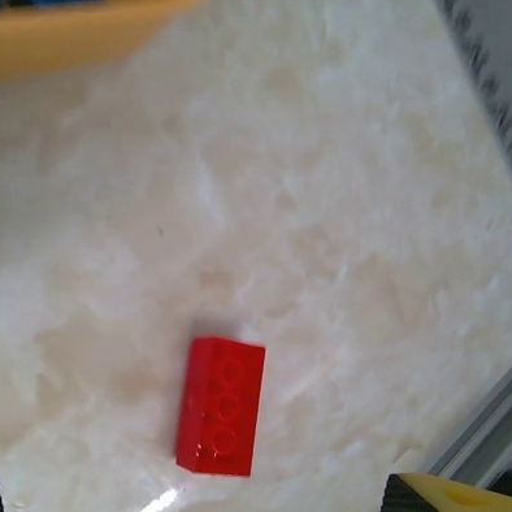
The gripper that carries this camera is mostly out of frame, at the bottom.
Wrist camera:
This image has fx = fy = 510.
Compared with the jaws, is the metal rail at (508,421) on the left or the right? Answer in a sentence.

In the photo, the metal rail at (508,421) is found to the right of the gripper.

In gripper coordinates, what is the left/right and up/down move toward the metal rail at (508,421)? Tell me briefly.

Shift 22.9 centimetres to the right and 16.1 centimetres down.

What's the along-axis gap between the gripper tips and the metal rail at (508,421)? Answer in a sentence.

The remaining forward travel before the fingers are even with the metal rail at (508,421) is 22.6 centimetres.

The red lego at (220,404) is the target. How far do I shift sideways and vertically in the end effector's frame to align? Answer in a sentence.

Move the gripper 1.4 centimetres to the right and 7.5 centimetres down.

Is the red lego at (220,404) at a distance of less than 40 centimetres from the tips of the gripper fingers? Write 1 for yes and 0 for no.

1

